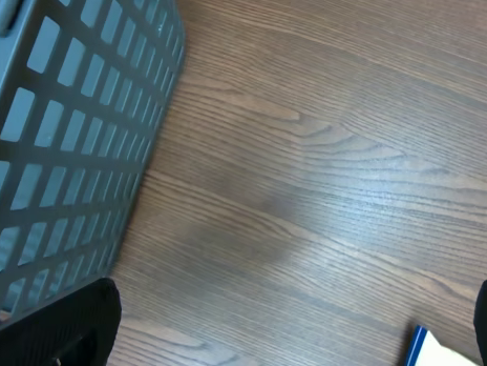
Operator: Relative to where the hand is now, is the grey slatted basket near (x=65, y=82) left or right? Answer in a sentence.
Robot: The answer is left.
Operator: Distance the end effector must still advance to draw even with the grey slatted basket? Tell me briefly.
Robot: About 122 mm, forward only.
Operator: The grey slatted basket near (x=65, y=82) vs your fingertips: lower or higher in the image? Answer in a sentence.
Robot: The grey slatted basket near (x=65, y=82) is higher in the image.
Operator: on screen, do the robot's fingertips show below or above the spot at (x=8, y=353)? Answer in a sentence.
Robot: The robot's fingertips appear above the spot at (x=8, y=353) in the photo.
